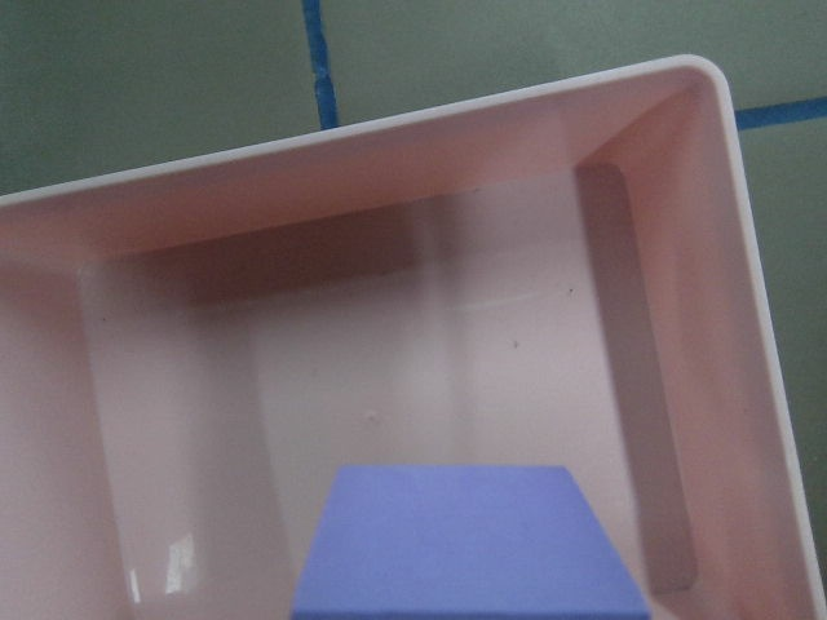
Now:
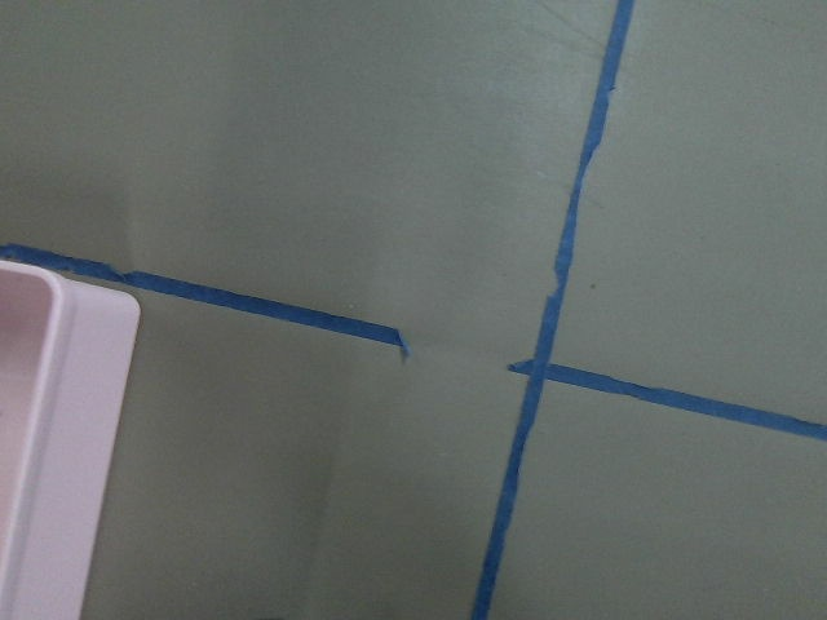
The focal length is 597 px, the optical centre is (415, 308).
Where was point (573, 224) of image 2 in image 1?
out of view
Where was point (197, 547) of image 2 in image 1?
[796, 416]
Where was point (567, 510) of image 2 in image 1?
out of view
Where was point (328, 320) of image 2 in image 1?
out of view
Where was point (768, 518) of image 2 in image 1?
out of view
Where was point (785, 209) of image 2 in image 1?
out of view
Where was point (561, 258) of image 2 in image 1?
out of view
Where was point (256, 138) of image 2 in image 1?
out of view
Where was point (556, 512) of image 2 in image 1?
out of view
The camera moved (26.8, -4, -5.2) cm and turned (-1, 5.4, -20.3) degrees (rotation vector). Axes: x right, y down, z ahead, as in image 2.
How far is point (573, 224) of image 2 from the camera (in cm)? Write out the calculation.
Match in image 1: out of view, so can't triangulate
Depth: about 37.1 cm
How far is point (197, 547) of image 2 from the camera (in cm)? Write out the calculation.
Match in image 1: (796, 416)
Lens distortion: small
Without the rotation = (796, 416) rotated by (1, -5.4, 20.3) degrees = (666, 510)
Parallax in x = 666 - 197 = 469 px
Pixels from centre = 666 - 415 = 251 px
Depth = (focal length * move right - pixels from centre * move ahead) / parallax = (597 * 26.8 - 251 * (-5.2)) / 469 = (15999.6 - (-1305.2)) / 469 = 17304.8 / 469 = 36.9 cm
